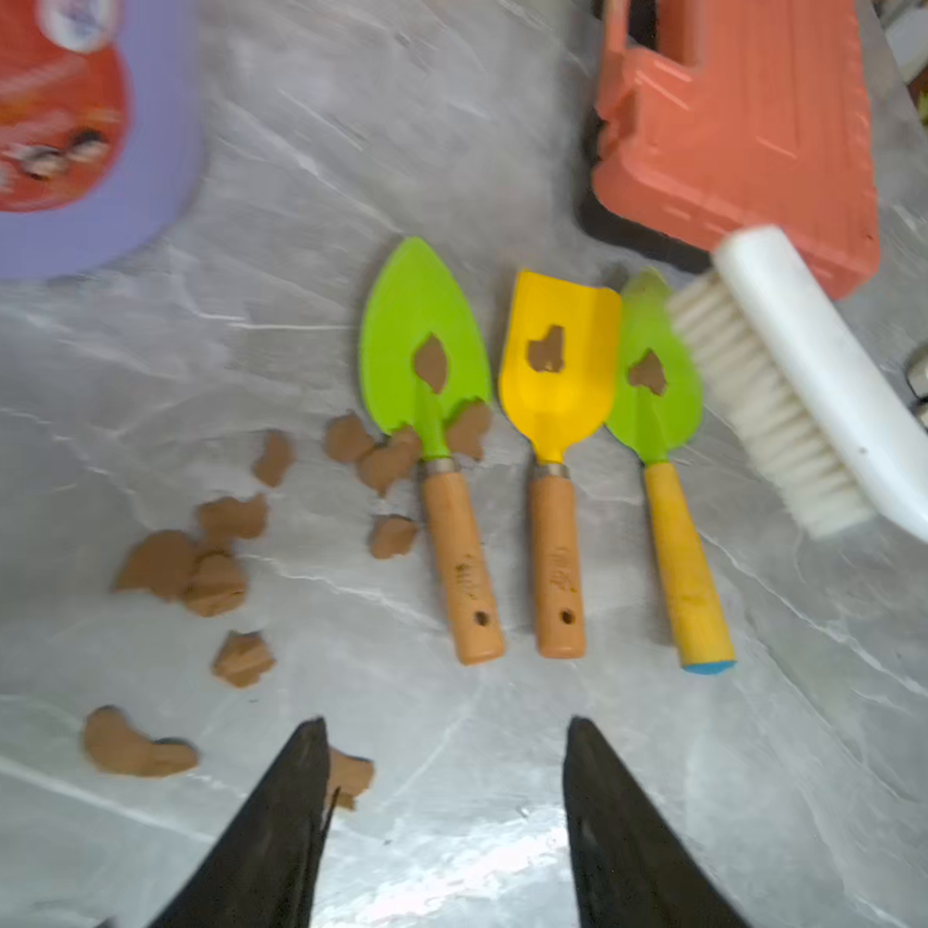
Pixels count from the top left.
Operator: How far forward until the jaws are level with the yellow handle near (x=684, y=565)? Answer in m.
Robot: about 0.151 meters
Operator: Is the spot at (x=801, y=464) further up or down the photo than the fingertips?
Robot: up
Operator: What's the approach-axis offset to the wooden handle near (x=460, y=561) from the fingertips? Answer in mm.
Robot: about 124 millimeters
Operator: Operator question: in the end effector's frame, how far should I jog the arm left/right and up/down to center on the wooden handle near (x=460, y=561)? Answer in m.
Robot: right by 0.008 meters, then down by 0.054 meters
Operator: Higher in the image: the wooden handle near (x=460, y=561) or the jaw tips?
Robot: the wooden handle near (x=460, y=561)
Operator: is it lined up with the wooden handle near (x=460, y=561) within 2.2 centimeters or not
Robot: no
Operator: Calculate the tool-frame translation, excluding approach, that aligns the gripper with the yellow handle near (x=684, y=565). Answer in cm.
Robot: right by 12.3 centimeters, then down by 7.7 centimeters
